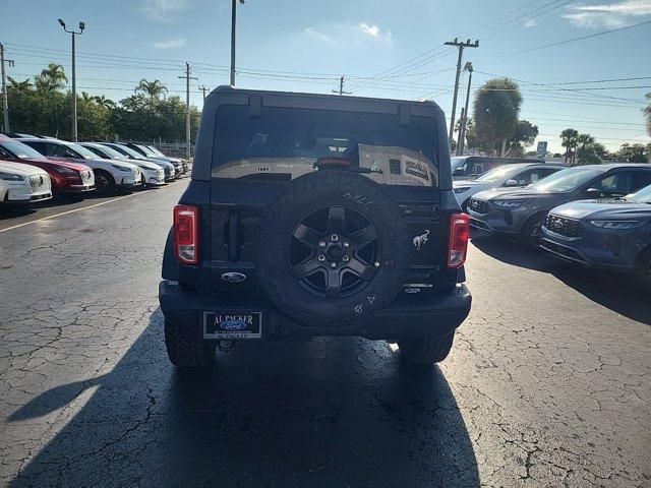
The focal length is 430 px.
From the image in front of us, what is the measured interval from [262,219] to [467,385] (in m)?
2.07

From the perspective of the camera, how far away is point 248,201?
8.65 ft

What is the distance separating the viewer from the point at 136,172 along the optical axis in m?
15.0

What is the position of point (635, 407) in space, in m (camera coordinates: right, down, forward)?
(2.22, 1.17, 3.08)

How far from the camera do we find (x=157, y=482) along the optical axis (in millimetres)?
2166

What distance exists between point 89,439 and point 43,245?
590 centimetres

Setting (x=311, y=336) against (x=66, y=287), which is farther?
(x=66, y=287)

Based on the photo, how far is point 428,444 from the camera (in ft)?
8.44

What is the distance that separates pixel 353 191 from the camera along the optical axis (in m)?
2.45

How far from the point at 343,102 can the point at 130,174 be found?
44.7 feet

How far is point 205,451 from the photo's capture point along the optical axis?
241cm

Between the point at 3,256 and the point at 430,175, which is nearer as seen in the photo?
the point at 430,175

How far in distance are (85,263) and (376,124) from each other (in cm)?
512

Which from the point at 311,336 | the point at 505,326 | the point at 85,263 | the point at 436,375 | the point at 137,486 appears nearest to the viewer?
the point at 137,486

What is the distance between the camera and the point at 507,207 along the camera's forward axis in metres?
8.30

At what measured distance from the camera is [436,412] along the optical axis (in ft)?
9.55

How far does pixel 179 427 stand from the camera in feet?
8.59

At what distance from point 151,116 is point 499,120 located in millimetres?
43116

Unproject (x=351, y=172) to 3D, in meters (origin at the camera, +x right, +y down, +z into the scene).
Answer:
(0.15, -0.41, 2.45)

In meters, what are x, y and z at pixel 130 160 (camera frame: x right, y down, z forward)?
(-7.68, -3.31, 16.95)

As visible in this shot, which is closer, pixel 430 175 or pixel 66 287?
pixel 430 175

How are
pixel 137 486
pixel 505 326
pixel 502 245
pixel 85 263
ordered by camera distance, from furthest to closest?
pixel 502 245, pixel 85 263, pixel 505 326, pixel 137 486

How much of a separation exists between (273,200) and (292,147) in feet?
2.06
